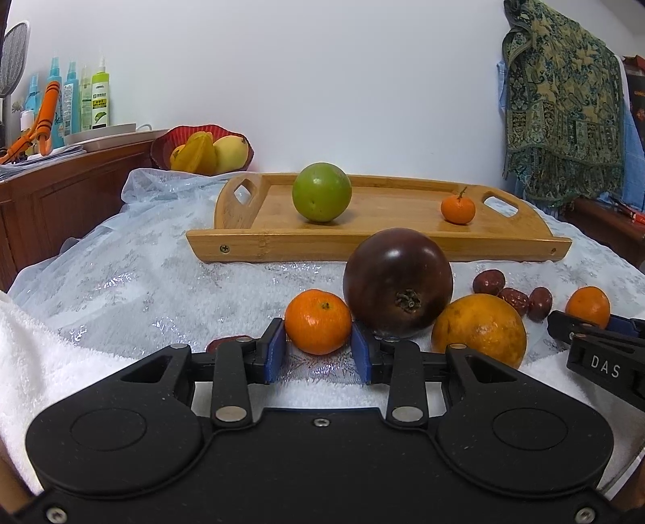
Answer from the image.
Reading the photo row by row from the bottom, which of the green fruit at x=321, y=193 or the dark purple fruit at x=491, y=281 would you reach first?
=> The dark purple fruit.
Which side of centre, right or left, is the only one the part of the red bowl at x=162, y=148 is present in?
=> Left.
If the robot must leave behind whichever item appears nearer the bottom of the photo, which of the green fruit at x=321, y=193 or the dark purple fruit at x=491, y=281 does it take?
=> The green fruit.
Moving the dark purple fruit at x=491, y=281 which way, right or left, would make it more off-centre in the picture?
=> Right.
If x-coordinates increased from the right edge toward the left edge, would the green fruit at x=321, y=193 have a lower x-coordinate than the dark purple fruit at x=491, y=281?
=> No.
